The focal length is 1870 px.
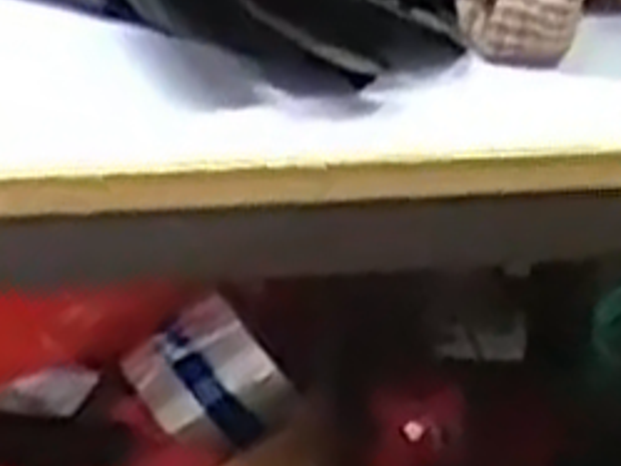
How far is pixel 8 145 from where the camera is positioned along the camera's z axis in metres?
0.774

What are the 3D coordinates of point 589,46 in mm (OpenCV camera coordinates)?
(124, -83, 824)

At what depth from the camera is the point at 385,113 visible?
72.3 cm

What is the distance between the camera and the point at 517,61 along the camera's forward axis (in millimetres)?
776

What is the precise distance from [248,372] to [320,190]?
0.238m

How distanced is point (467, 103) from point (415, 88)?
22mm

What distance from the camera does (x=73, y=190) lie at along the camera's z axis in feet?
2.218

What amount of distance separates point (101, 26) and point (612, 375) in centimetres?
78.9

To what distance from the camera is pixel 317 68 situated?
28.74 inches

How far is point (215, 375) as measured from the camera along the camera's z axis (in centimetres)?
90.2

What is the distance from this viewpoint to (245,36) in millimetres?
745

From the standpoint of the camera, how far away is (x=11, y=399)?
935mm

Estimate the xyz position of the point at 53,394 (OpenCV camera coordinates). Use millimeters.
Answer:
(-125, 79, 925)

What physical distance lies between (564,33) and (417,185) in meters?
0.117

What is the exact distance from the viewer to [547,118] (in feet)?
2.403

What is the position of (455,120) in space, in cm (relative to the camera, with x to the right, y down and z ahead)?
(5.6, -4.4, 72.5)
